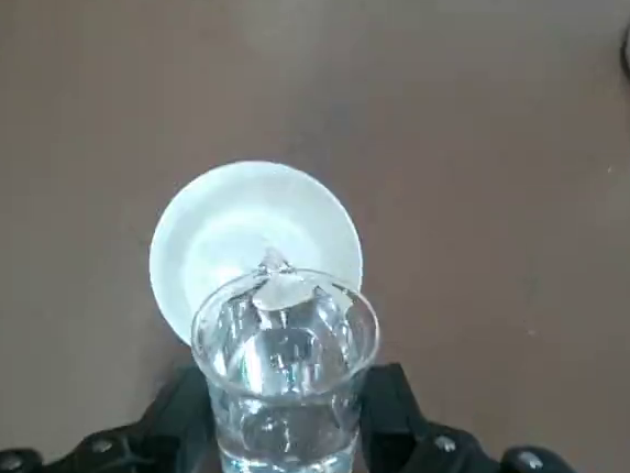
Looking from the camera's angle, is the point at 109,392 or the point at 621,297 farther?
the point at 621,297

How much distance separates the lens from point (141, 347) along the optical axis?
25.6 cm

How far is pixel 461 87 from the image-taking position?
0.365m

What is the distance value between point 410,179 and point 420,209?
0.081ft

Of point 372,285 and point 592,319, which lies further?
point 592,319

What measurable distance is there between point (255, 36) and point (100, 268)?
0.683 feet

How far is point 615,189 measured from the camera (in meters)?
0.373

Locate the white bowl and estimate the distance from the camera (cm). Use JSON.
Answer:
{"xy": [218, 246], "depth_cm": 26.8}

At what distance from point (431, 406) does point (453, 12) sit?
337 millimetres

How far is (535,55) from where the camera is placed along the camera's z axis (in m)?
0.395

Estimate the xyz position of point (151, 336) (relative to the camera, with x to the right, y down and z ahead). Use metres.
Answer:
(-0.100, 0.061, 0.259)

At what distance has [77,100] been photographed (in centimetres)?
28.9

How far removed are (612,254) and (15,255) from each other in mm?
442

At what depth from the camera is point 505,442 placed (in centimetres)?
28.8

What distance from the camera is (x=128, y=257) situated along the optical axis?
0.269 meters

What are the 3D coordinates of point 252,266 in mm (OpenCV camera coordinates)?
(-40, 19, 271)

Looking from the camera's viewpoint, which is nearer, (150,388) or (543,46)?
(150,388)

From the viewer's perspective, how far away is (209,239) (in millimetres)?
265

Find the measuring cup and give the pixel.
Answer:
[284,389]
